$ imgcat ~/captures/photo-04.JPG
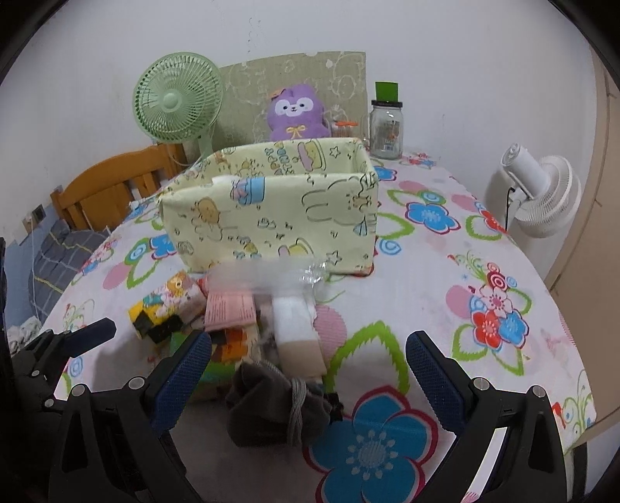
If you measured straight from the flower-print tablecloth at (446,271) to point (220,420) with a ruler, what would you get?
239 mm.
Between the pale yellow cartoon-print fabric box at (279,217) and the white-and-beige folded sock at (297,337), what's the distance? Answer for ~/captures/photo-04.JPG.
91 mm.
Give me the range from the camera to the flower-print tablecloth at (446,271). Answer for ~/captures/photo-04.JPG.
214 mm.
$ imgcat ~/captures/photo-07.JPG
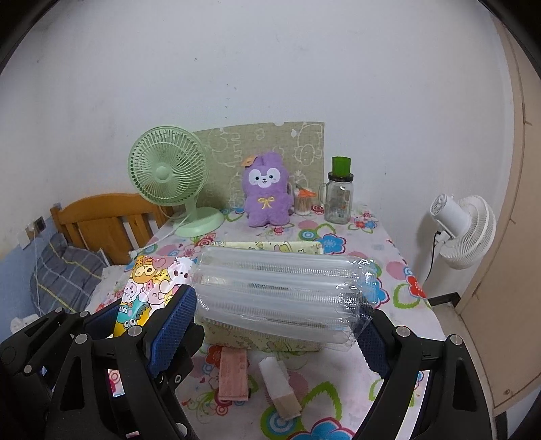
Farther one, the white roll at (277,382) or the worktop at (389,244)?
The worktop.
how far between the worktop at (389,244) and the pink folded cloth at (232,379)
470 mm.
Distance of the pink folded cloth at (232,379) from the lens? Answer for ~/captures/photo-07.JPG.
228 mm.
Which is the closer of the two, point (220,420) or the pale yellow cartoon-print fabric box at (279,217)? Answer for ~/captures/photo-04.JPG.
Point (220,420).
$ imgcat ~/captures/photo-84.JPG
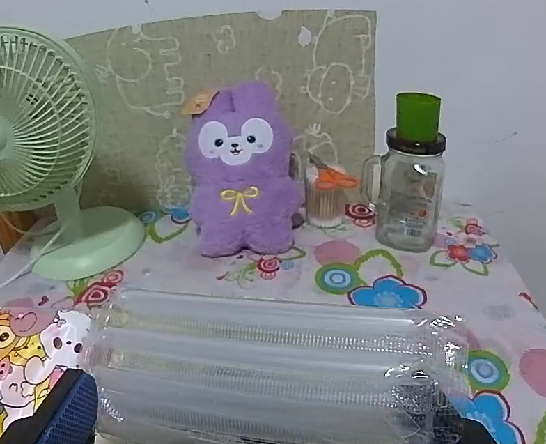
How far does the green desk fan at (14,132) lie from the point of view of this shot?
365 mm.
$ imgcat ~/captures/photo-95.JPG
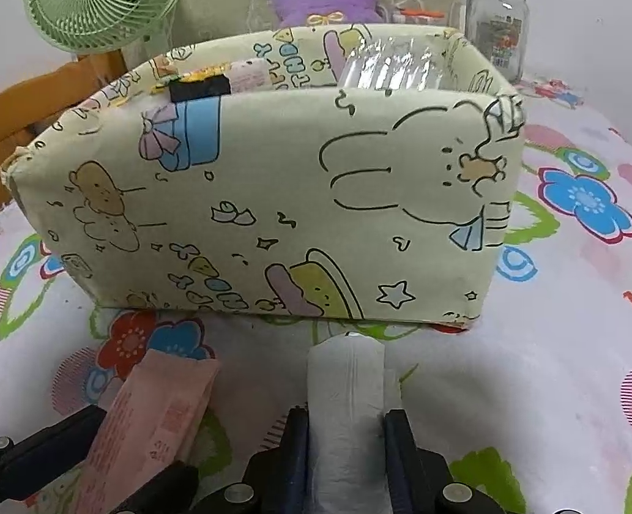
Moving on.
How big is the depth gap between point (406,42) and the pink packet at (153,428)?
81 mm.
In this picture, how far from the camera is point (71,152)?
107 mm.
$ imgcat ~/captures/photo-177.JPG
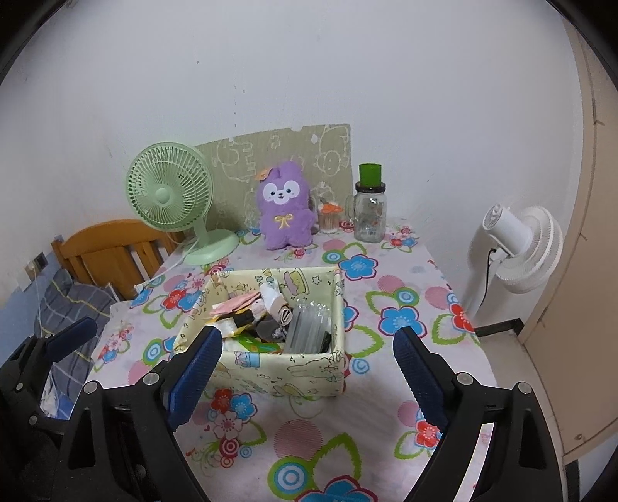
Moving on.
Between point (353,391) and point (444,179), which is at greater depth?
Point (444,179).
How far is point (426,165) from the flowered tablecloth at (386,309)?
457 mm.
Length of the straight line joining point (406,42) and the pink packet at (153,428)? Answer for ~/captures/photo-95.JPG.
235 mm.
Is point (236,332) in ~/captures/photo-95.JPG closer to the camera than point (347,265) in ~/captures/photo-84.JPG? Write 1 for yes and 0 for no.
1
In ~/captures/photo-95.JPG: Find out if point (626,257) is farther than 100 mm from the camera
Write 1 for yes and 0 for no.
1
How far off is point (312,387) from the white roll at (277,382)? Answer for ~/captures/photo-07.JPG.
49 mm.
